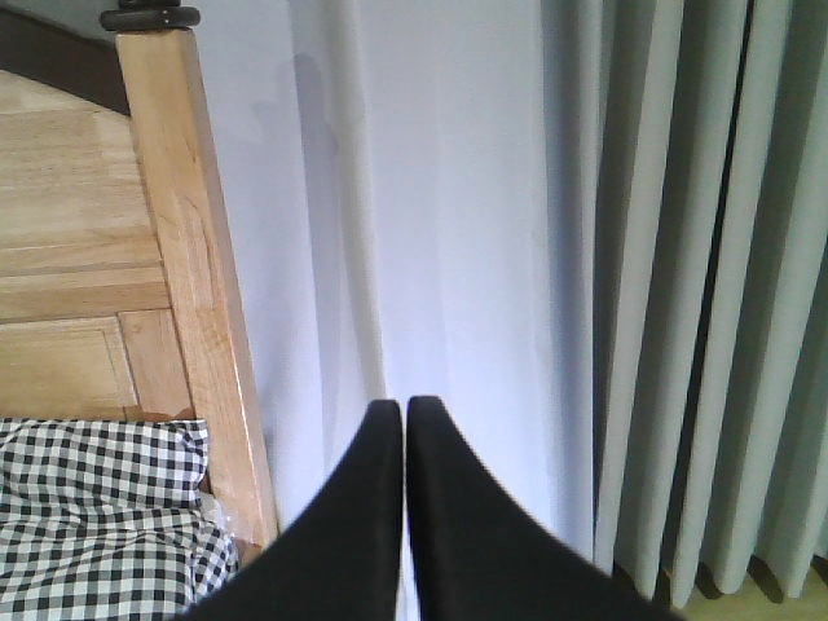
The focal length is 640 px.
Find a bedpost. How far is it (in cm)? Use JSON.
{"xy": [159, 58], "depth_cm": 60.8}
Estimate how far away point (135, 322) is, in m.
0.73
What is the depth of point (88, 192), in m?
0.68
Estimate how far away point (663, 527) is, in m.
1.08
